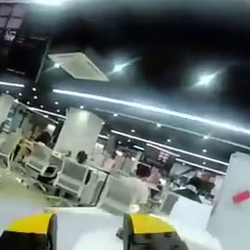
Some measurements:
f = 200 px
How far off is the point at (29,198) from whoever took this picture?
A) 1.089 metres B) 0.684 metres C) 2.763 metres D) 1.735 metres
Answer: C
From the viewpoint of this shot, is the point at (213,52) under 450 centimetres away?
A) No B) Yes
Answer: B
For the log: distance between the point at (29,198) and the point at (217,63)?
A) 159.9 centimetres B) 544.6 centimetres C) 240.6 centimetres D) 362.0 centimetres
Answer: D
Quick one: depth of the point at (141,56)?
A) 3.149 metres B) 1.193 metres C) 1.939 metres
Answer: A
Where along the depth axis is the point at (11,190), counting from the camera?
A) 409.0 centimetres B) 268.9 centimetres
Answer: B
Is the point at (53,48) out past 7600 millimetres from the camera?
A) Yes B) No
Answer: B
